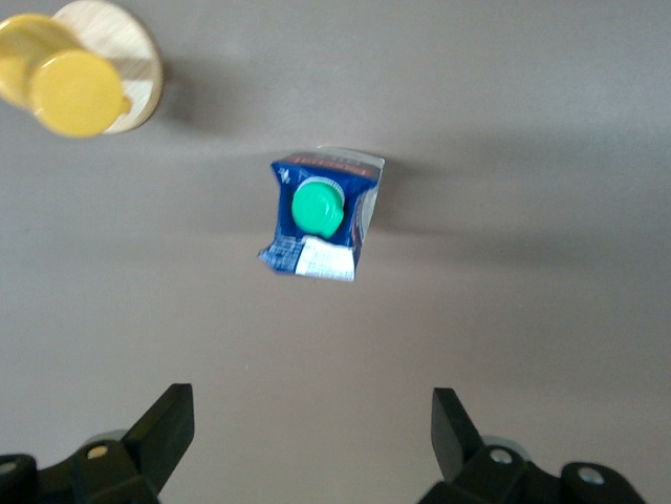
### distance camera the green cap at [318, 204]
251 mm

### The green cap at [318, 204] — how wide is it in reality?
32 mm

